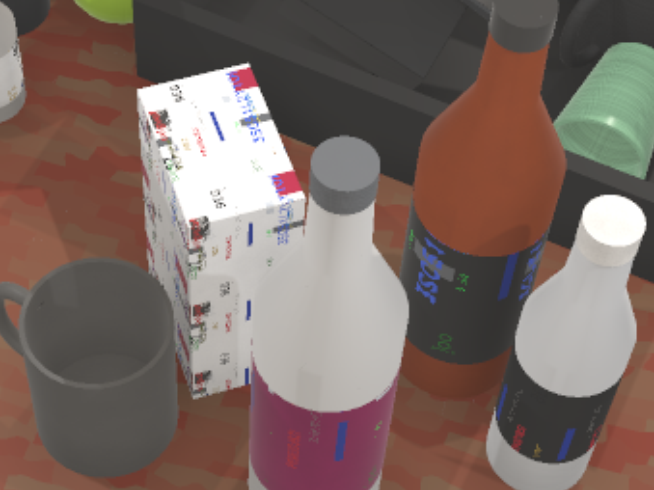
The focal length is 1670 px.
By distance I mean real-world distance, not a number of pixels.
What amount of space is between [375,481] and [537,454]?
0.09 metres

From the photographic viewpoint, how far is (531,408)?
90.0 centimetres

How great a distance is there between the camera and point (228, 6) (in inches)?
46.16

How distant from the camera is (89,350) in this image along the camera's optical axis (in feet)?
3.27

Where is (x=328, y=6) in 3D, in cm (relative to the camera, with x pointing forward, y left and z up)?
(108.4, -0.1, 15.3)

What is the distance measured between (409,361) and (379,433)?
12.9cm

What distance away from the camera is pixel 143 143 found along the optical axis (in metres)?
0.93

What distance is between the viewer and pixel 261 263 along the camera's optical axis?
900 millimetres

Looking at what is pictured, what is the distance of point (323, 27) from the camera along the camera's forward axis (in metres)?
1.10

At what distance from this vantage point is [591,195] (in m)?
1.02

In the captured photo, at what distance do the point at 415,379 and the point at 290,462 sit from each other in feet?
0.49

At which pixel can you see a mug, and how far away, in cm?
(649, 4), 107.2 cm

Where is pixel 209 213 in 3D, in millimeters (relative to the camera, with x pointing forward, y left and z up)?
(854, 60, 16)

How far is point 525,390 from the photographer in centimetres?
89.4
